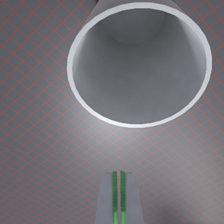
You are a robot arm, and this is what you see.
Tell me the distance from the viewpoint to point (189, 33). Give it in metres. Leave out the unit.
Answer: 0.189
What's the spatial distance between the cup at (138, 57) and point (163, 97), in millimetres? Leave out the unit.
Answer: 58
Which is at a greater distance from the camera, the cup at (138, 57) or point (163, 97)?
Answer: cup at (138, 57)
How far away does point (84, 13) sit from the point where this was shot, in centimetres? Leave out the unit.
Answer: 25.6
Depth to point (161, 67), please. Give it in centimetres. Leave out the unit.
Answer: 23.1
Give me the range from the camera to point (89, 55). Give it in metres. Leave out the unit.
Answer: 0.216
